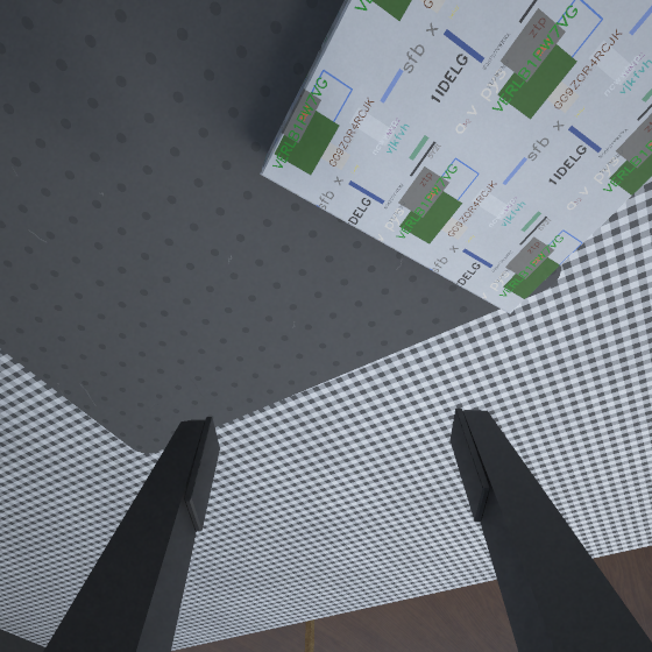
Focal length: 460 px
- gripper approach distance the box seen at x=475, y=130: 10 cm.
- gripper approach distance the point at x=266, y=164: 10 cm.
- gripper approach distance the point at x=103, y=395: 13 cm.
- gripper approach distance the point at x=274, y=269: 13 cm.
